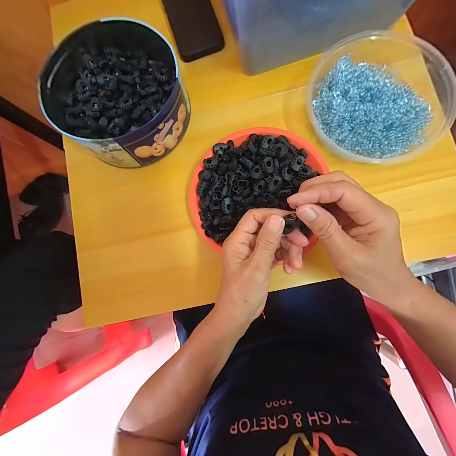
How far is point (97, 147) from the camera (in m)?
0.28
